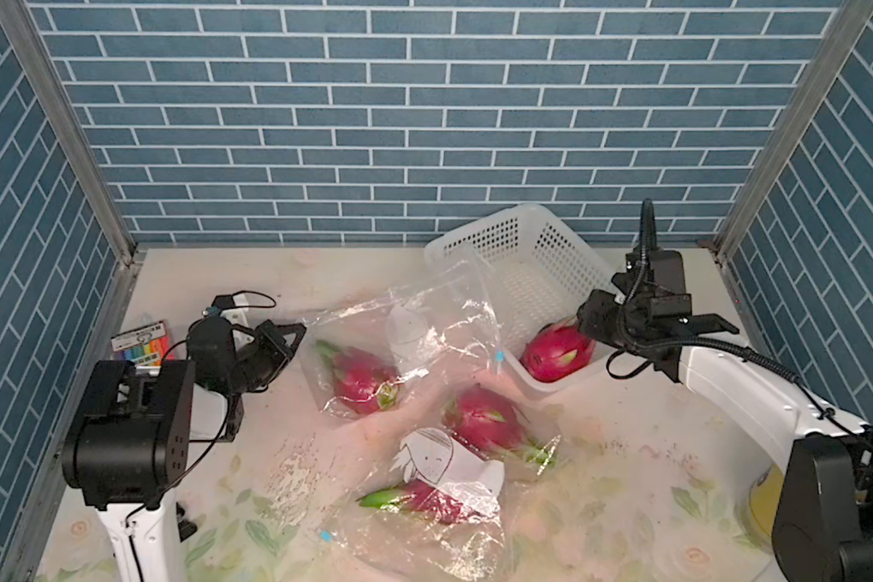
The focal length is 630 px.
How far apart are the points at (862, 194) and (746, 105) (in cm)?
23.3
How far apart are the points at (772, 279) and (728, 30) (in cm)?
45.1
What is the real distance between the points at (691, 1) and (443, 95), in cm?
37.8
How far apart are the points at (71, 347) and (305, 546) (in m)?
0.55
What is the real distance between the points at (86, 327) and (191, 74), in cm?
49.0
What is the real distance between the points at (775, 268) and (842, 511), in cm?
77.1
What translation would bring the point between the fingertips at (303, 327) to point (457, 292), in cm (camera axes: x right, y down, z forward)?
25.1, -5.7, 0.8
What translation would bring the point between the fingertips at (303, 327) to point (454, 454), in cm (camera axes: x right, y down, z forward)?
23.2, 16.7, -16.0
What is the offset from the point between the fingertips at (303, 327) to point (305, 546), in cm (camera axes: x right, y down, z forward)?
2.8, 29.6, -15.5
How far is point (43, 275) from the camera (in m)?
0.99
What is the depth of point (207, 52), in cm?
95.6
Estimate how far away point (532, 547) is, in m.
0.87
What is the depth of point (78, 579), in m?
0.84
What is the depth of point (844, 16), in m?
0.91
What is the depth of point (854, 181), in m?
0.93
